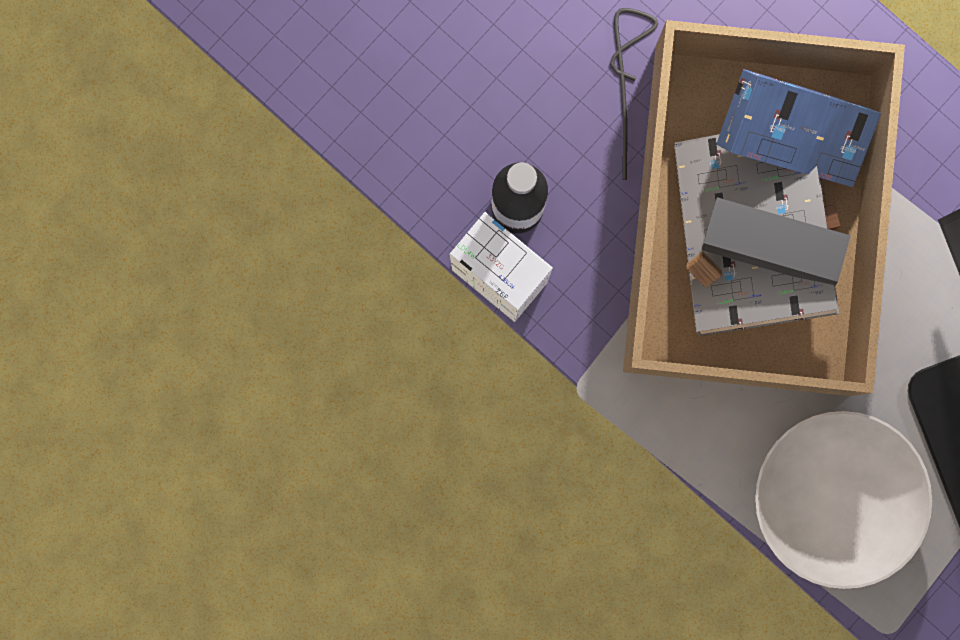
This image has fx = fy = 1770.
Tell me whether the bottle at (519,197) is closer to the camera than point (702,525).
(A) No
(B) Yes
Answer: B
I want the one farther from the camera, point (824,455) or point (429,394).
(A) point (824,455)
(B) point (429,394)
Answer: B
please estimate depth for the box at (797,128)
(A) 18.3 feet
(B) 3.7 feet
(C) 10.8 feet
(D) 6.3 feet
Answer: D
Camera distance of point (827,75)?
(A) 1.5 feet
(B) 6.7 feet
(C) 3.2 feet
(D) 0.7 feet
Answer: B
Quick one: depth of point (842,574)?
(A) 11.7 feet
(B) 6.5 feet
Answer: B
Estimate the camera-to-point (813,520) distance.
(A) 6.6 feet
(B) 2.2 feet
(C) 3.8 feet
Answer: A
